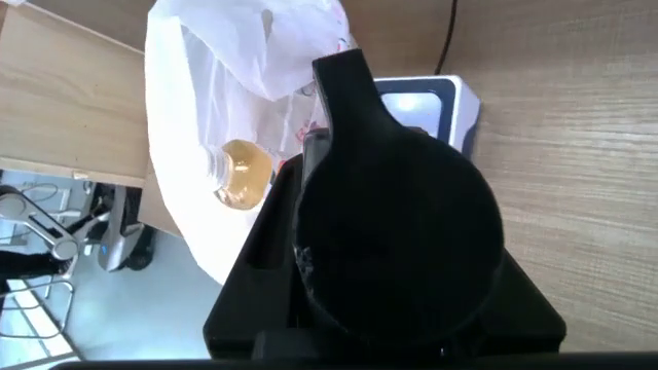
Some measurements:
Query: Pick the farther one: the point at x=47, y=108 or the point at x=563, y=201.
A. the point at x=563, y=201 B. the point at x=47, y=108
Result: B.
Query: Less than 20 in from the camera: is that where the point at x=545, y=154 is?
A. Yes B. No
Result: A.
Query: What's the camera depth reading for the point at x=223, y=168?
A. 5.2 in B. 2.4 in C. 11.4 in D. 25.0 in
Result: C.
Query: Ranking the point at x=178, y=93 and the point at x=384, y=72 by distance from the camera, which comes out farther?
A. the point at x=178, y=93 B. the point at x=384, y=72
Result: B.
